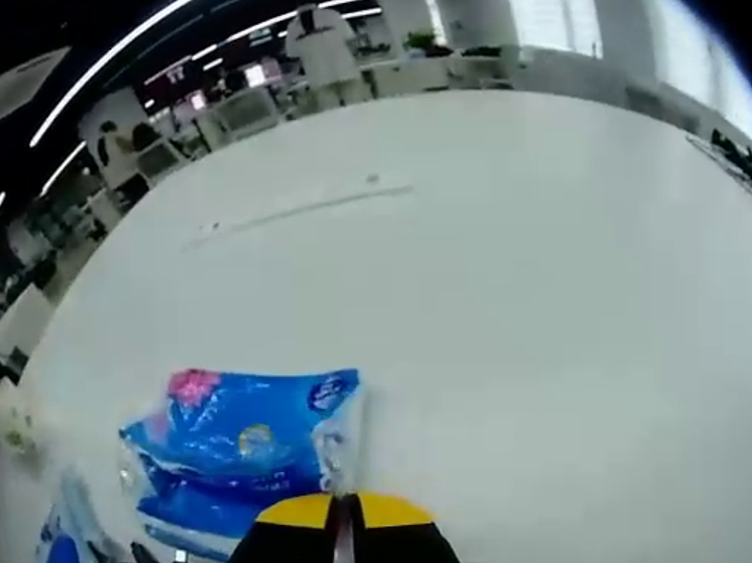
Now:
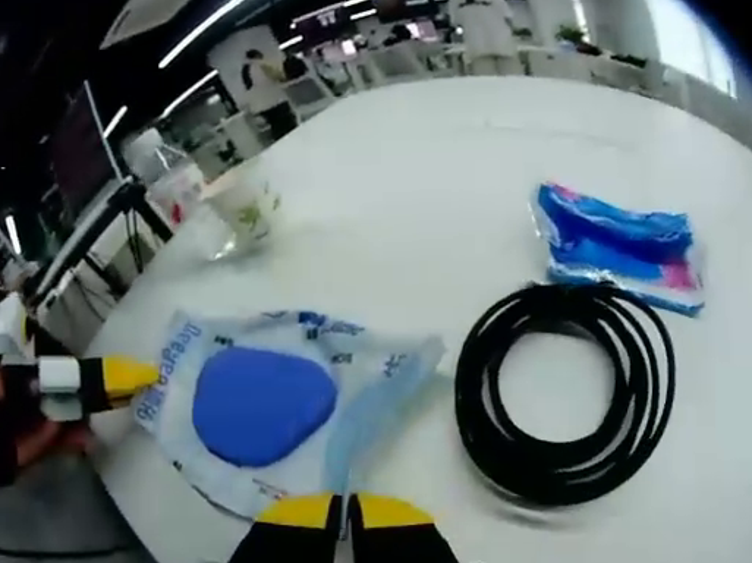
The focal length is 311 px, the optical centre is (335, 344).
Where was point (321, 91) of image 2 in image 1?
[172, 156]
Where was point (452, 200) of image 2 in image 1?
[121, 405]
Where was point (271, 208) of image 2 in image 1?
[28, 428]
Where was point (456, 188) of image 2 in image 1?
[130, 382]
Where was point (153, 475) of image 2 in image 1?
out of view
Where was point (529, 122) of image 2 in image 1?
[265, 206]
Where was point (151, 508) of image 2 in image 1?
out of view
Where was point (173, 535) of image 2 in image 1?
out of view
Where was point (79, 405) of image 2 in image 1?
out of view
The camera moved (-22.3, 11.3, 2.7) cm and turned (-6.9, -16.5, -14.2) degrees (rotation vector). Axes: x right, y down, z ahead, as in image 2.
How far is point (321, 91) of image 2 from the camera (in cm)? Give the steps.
In image 1: (172, 156)
Lens distortion: too large to triangulate
Depth by eye: about 192.8 cm
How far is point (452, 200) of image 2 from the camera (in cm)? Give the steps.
In image 1: (121, 405)
Lens distortion: too large to triangulate
Depth by eye: about 24.0 cm
